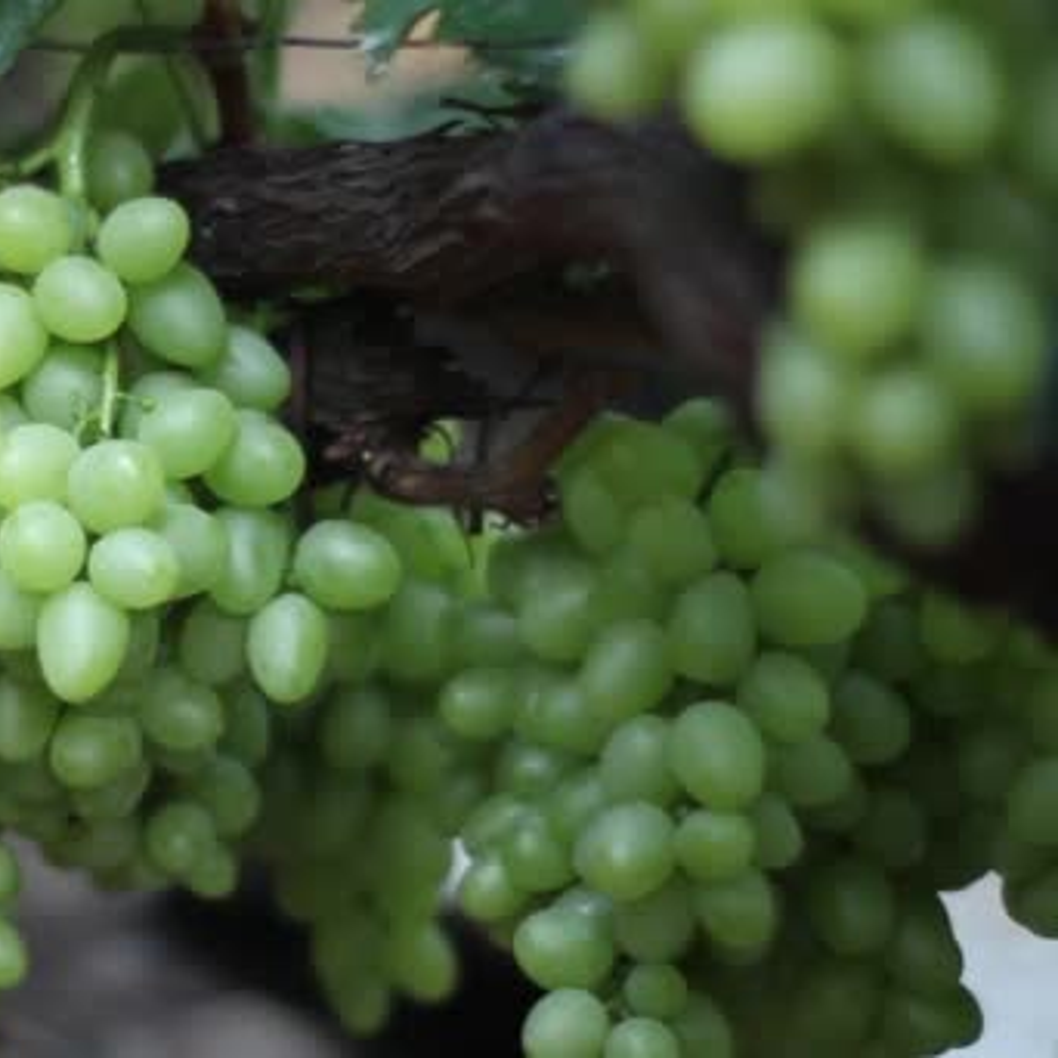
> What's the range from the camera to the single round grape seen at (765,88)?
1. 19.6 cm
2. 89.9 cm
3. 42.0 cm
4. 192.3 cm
3
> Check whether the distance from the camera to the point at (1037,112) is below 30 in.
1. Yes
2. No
1
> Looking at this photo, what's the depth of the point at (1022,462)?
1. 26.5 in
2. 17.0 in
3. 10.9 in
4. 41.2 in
2
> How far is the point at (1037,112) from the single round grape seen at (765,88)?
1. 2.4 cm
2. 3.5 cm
2
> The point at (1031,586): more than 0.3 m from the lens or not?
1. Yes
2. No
1
